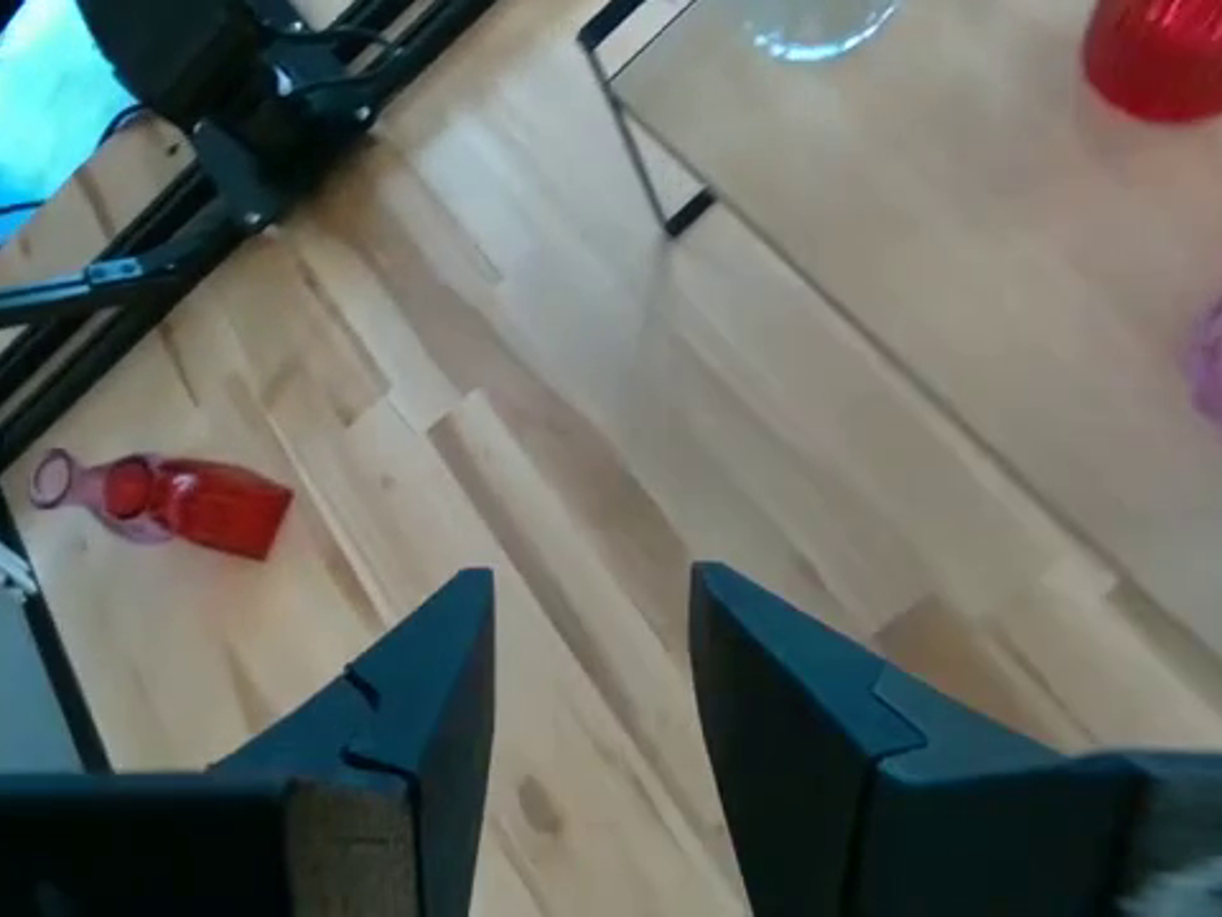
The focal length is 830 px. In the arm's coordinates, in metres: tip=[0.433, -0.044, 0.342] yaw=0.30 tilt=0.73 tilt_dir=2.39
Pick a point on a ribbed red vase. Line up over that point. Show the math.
Ribbed red vase: pixel (1179, 54)
Spot straight below the gripper: (812, 655)
Offset right in the picture ≈ 0.136 m
Offset up in the picture ≈ 0.175 m
Picture right, in the arm's axes = (cos(yaw), sin(yaw)) = (cos(0.30), sin(0.30)) = (0.955, 0.296)
Picture up, in the arm's axes = (-sin(yaw), cos(yaw)) = (-0.296, 0.955)
Move = offset right × picture right + offset up × picture up = 0.136 × (0.955, 0.296) + 0.175 × (-0.296, 0.955) = (0.078, 0.207) m
New position = tip + move = (0.433, -0.044) + (0.078, 0.207) = (0.511, 0.163) m
Length of the move = √(0.078² + 0.207²) = 0.221 m
Lined up already (within 0.02 m)? 0.221 ≥ 0.02, so no
